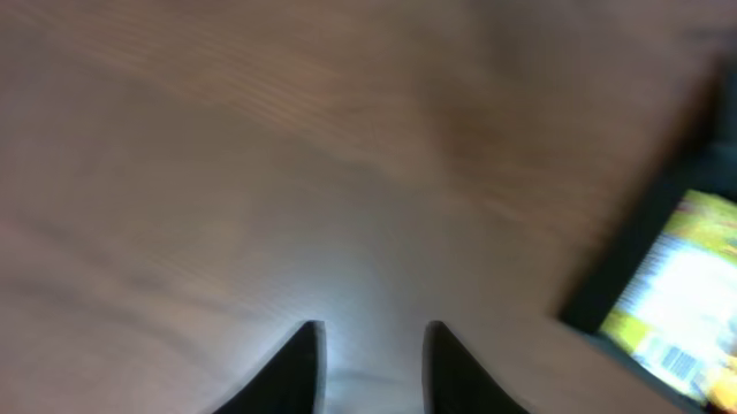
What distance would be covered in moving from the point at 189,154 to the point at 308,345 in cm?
36.2

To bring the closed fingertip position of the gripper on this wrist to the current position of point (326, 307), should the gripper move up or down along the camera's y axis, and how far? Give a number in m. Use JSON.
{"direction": "down", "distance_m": 0.065}

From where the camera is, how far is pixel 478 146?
0.38 meters

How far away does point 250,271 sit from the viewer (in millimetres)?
375

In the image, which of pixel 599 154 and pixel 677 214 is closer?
pixel 677 214

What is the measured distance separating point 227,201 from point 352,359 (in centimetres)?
20.2

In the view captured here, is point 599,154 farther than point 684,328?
Yes

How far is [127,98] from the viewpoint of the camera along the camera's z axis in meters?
0.39

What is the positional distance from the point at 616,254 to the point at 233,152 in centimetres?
38.7

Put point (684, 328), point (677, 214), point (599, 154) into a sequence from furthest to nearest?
point (599, 154) → point (677, 214) → point (684, 328)

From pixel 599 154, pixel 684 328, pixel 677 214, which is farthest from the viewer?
pixel 599 154

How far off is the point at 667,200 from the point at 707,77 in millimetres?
150

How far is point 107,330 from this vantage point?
375 millimetres

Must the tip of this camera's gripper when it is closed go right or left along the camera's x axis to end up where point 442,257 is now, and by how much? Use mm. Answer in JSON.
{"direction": "right", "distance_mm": 72}

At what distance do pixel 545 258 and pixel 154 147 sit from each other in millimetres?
413

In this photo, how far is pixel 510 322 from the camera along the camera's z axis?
36.2 cm

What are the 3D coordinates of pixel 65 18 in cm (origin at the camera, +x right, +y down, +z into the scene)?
(-33.4, -20.7, 40.4)

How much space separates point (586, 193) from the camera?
369 mm

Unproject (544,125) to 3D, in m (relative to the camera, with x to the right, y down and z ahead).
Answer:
(0.175, -0.083, 0.376)

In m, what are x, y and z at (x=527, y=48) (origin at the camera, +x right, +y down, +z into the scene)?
(0.162, -0.164, 0.383)

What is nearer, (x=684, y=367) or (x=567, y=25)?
(x=684, y=367)

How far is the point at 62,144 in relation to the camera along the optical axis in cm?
39.3

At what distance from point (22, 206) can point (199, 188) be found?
191 mm

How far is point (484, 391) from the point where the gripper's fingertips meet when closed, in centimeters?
4.0

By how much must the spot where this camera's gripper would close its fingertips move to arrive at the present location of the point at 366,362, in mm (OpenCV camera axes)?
(-3, 117, 268)

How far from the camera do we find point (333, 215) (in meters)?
0.38

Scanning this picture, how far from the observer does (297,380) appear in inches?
2.78
